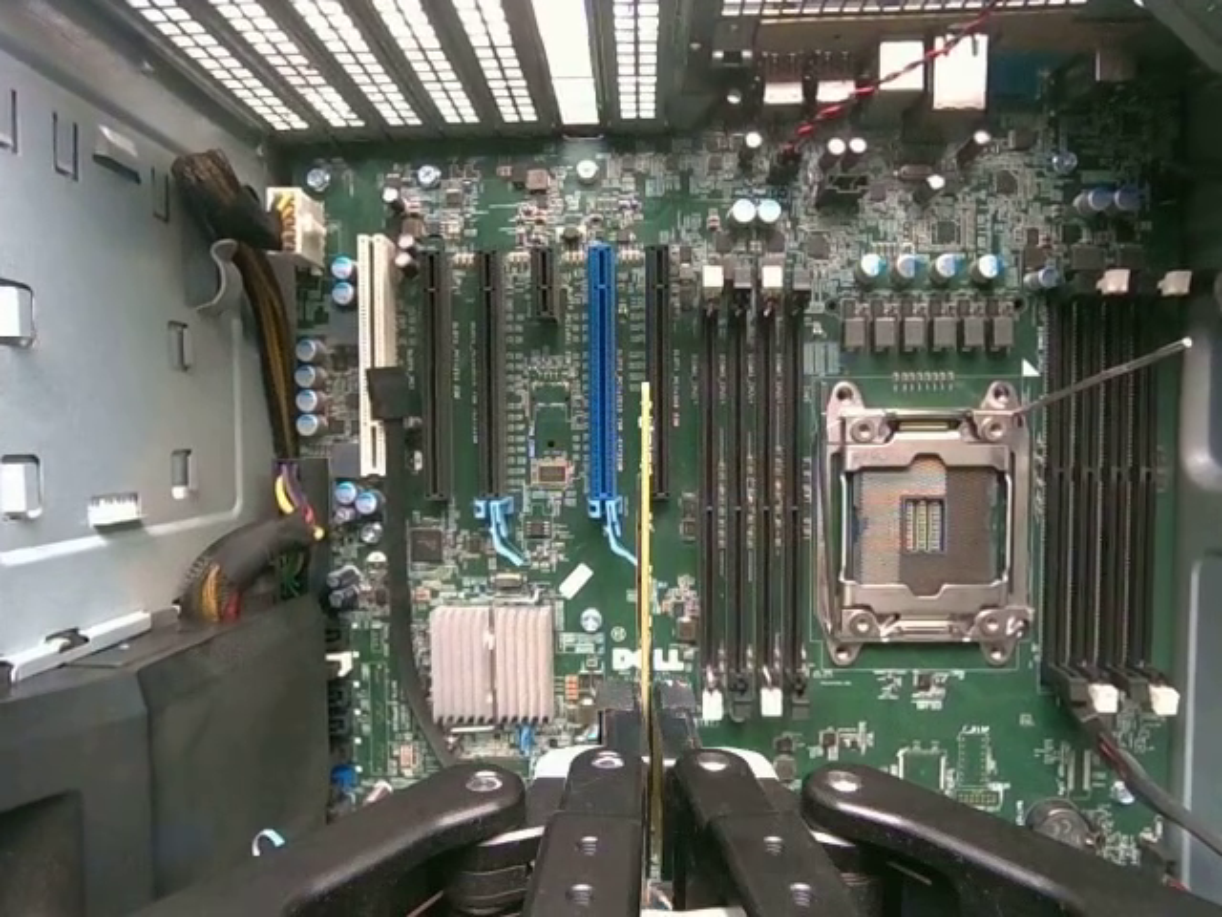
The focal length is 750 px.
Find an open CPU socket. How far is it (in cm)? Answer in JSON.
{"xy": [925, 507], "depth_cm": 27.1}
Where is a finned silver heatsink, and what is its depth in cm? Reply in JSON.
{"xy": [493, 663], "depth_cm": 27.6}
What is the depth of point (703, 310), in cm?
27.1
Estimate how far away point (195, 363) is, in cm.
23.2
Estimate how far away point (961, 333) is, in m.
0.267
